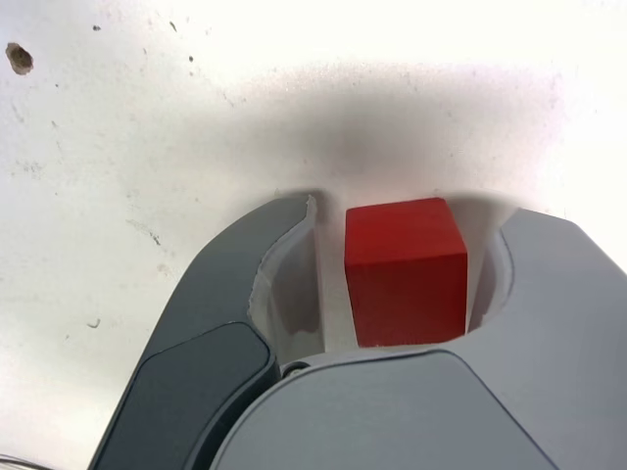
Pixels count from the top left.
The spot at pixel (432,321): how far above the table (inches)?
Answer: 1.8
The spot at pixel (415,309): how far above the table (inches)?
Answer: 1.8
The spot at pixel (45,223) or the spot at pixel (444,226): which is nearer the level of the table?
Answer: spot at pixel (45,223)
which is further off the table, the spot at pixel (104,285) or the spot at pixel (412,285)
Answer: spot at pixel (412,285)
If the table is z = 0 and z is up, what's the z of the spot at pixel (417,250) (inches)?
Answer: 1.5
